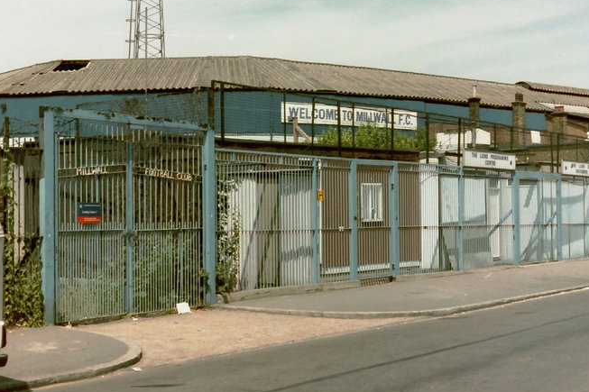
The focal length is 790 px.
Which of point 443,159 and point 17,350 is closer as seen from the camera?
point 17,350

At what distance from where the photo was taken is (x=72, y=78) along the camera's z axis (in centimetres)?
5188

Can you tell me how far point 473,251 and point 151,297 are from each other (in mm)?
12788

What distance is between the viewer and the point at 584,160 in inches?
1375

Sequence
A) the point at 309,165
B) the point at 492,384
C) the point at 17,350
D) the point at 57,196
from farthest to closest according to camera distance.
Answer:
the point at 309,165
the point at 57,196
the point at 17,350
the point at 492,384

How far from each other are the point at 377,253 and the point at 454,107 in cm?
3965

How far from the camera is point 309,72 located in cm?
5577

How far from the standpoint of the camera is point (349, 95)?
52.6 m

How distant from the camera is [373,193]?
20.8 m

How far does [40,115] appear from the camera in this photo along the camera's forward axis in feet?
43.5

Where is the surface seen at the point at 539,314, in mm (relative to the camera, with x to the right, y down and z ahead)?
(4698, 2263, 15365)

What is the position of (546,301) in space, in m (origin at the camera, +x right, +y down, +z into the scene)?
(5.58, 2.34, 17.80)

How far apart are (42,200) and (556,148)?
24993 millimetres

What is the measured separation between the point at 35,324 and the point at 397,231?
1110cm

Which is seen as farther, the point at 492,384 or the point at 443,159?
the point at 443,159

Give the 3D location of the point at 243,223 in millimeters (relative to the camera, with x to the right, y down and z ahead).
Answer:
(-1099, 578, 16891)

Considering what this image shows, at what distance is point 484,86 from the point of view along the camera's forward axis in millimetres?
67901

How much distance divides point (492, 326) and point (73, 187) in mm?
7525

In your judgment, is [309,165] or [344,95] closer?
[309,165]

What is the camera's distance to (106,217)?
45.5ft

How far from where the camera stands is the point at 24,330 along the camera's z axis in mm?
12346

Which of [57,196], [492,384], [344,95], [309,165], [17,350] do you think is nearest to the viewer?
[492,384]

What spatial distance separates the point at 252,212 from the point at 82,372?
789cm
